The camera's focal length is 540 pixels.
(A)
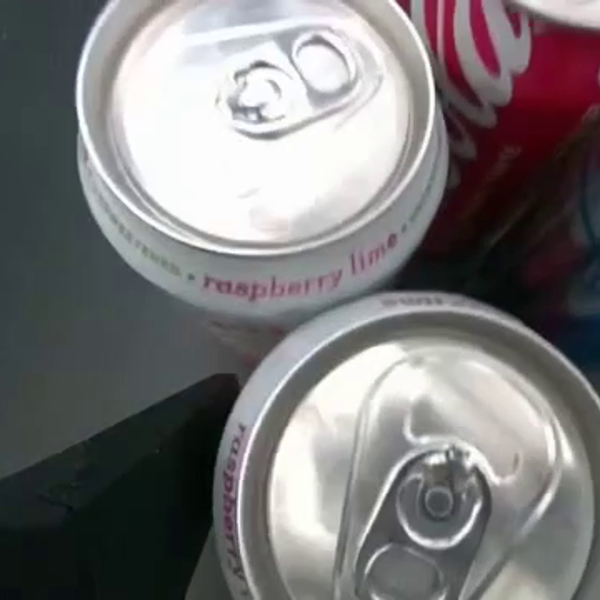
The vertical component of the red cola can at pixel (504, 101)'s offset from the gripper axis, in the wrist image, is 5.7 centimeters up.
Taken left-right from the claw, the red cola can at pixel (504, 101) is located 1.6 centimeters to the right.
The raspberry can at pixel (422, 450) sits 3.9 centimeters from the gripper's fingertips.
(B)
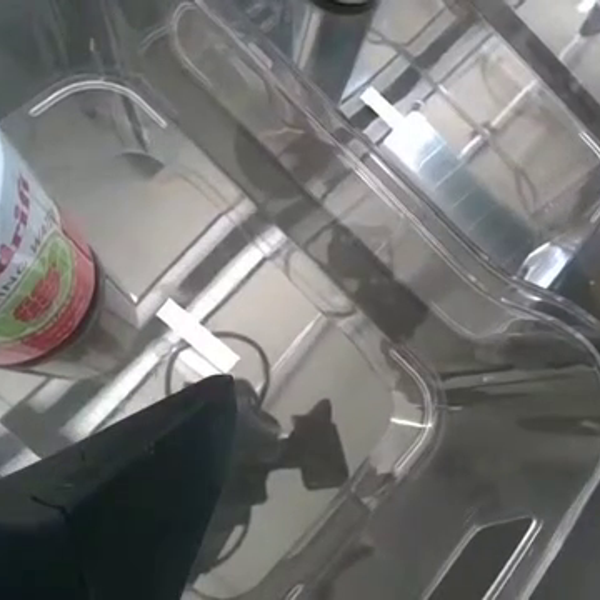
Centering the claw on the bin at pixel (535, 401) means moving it 4.9 centimeters to the right and 4.3 centimeters down.
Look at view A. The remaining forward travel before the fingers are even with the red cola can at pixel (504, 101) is 1.9 centimeters.
